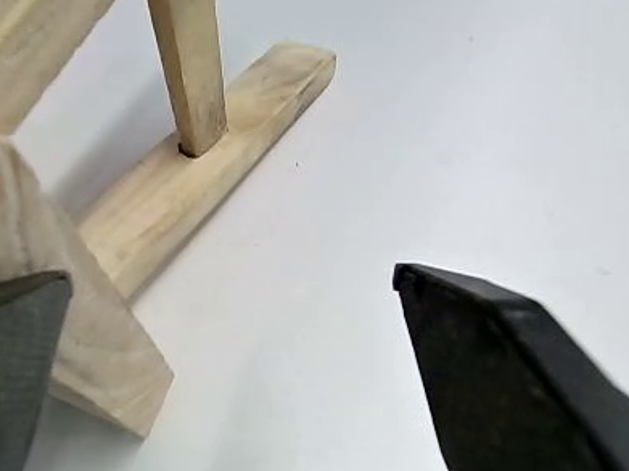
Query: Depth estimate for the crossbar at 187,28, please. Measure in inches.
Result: 7.2 in
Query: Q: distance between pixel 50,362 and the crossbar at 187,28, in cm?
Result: 14.2 cm
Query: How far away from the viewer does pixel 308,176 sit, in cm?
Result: 24.6 cm
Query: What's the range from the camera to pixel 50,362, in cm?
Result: 8.6 cm
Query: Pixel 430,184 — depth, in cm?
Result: 24.3 cm
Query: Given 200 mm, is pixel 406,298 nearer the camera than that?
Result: yes
